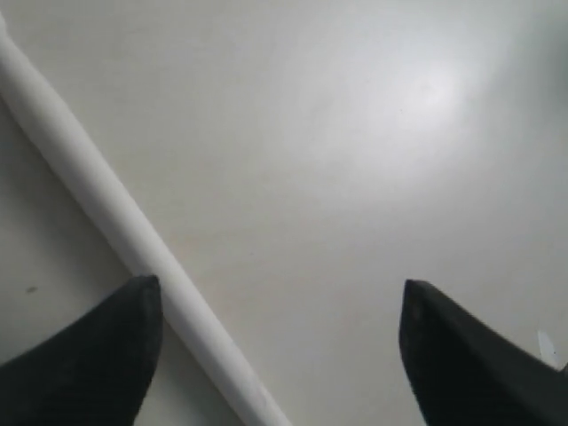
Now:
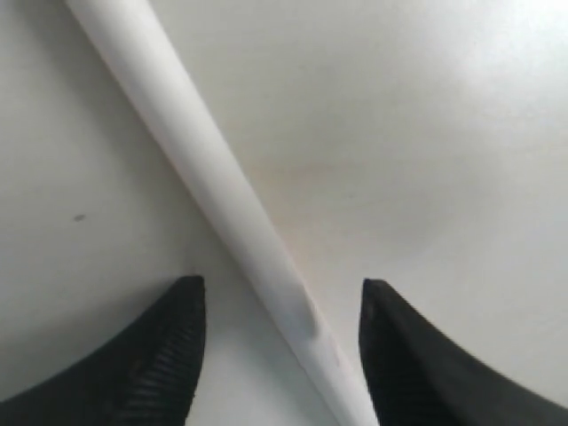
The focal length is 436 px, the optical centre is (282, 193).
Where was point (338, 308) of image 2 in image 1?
[280, 368]
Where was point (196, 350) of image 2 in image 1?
on the gripper
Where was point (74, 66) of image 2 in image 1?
[63, 188]
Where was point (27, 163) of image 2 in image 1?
[25, 262]
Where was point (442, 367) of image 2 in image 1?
on the gripper
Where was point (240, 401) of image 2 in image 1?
out of view
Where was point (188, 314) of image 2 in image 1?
on the gripper
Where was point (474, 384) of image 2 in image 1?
on the gripper
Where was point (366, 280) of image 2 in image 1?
on the gripper
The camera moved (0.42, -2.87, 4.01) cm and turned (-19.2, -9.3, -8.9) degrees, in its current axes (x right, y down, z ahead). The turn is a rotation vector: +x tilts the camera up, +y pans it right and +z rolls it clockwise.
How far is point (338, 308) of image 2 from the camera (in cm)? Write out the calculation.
Match in image 1: (280, 368)
Lens distortion: small
Corrected for the turn = (280, 368) rotated by (19.2, 9.3, 8.9) degrees = (335, 217)
Parallax in y = 217 - 308 = -91 px
Pixels from centre = 217 - 193 = 24 px
Depth = (focal length * move down - pixels from centre * move ahead) / parallax = (436 * (-2.87) - 24 * 4.01) / (-91) = (-1251.32 - 96.24) / (-91) = -1347.56 / (-91) = 14.8 cm
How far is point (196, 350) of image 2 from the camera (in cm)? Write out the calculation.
Match in image 1: it moves with the camera, so can't triangulate
Depth by eye ~ 11.0 cm
